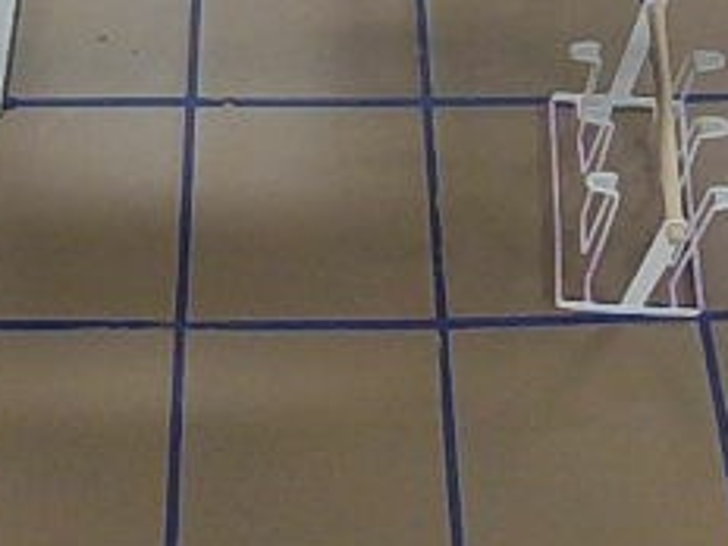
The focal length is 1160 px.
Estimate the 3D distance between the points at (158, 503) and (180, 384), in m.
0.106
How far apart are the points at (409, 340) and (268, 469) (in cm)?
17.2
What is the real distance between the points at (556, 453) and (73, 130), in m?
0.557
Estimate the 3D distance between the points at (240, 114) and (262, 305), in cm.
21.0
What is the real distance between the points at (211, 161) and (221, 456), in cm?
29.4
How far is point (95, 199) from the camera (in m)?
1.126
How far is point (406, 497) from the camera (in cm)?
98.3
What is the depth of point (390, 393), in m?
1.028
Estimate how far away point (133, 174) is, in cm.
114.2
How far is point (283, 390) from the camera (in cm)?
103.1
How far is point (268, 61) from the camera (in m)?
1.204
